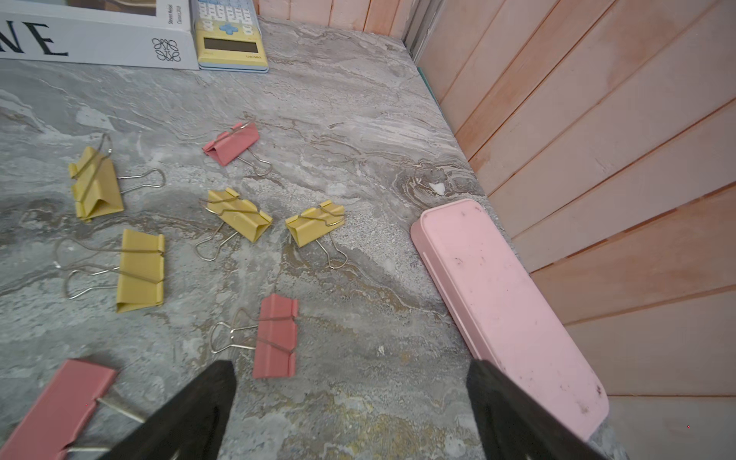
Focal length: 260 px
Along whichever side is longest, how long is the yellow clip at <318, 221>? Roughly 5.4 centimeters.
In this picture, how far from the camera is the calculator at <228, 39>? Roughly 32.3 centimeters.
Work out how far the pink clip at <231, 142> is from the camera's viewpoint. Roughly 25.0 centimeters.
